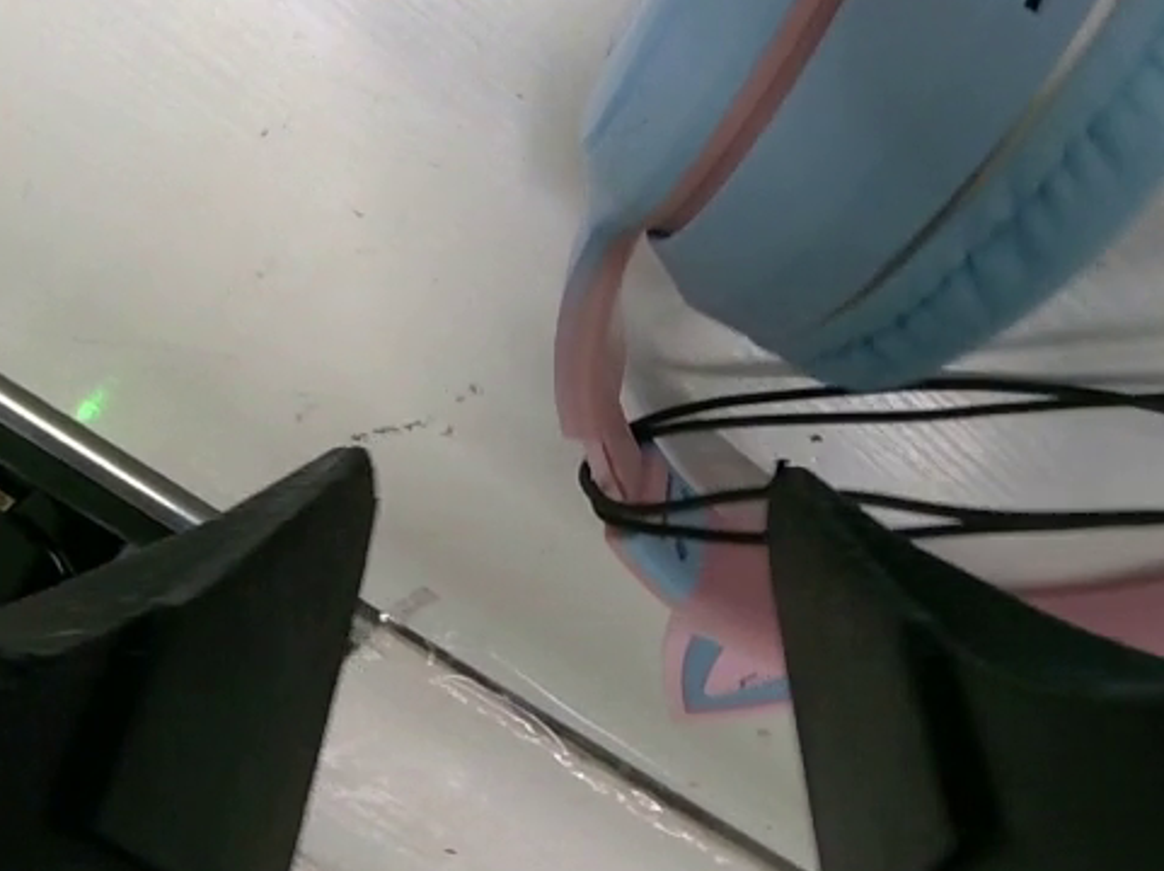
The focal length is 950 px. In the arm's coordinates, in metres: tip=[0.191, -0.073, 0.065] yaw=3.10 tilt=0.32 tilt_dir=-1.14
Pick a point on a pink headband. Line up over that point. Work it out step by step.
Pink headband: pixel (598, 354)
Where the gripper would land: (588, 394)
Gap right in the image ≈ 0.002 m
Gap up in the image ≈ 0.008 m
Image right, in the arm's axes = (cos(yaw), sin(yaw)) = (cos(3.10), sin(3.10)) = (-0.999, 0.042)
Image up, in the arm's axes = (-sin(yaw), cos(yaw)) = (-0.042, -0.999)
Move = gap right × image right + gap up × image up = 0.002 × (-0.999, 0.042) + 0.008 × (-0.042, -0.999) = (-0.002, -0.008) m
Target = tip + move = (0.191, -0.073) + (-0.002, -0.008) = (0.189, -0.081) m
Distance to move = √((-0.002)² + (-0.008)²) = 0.008 m
Lined up to begin with (within 0.02 m)? 0.008 < 0.02, so yes
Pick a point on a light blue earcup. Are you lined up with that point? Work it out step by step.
Light blue earcup: pixel (918, 54)
Where the gripper would land: (588, 394)
Gap right in the image ≈ 0.039 m
Gap up in the image ≈ 0.072 m
Image right, in the arm's axes = (cos(yaw), sin(yaw)) = (cos(3.10), sin(3.10)) = (-0.999, 0.042)
Image up, in the arm's axes = (-sin(yaw), cos(yaw)) = (-0.042, -0.999)
Move = gap right × image right + gap up × image up = 0.039 × (-0.999, 0.042) + 0.072 × (-0.042, -0.999) = (-0.042, -0.070) m
Target = tip + move = (0.191, -0.073) + (-0.042, -0.070) = (0.149, -0.143) m
Distance to move = √((-0.042)² + (-0.070)²) = 0.082 m
Lined up (within 0.02 m)? 0.082 ≥ 0.02, so no
